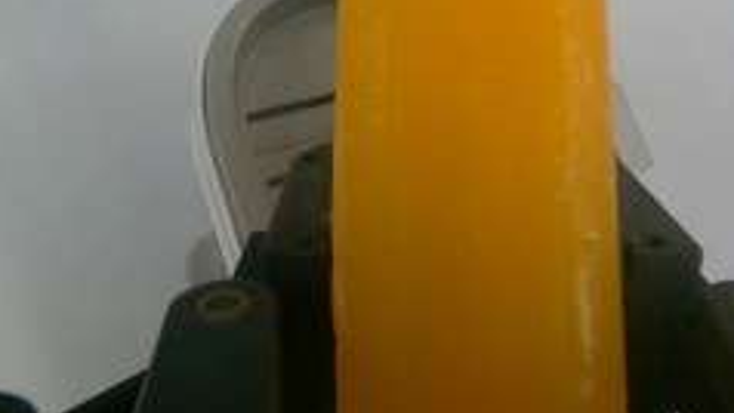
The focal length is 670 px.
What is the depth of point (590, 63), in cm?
7.1
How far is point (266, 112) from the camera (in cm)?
15.7
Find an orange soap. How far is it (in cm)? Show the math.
Pixel: (479, 285)
Endpoints: (337, 160), (611, 153)
Size in pixels = sqrt((611 - 337)^2 + (160 - 153)^2) = 274 px
Real size: about 3.0 cm
Depth = focal length * real size / size in pixels = 670 * 3.0 / 274 = 7.3 cm
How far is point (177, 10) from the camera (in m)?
0.20
